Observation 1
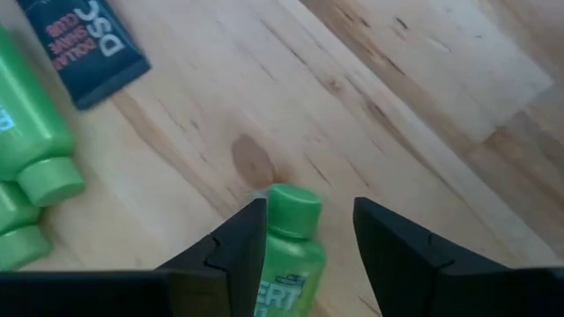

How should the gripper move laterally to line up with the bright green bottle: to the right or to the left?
left
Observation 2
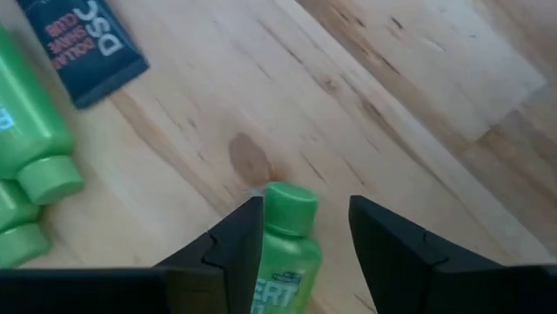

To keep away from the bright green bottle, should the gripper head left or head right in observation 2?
right
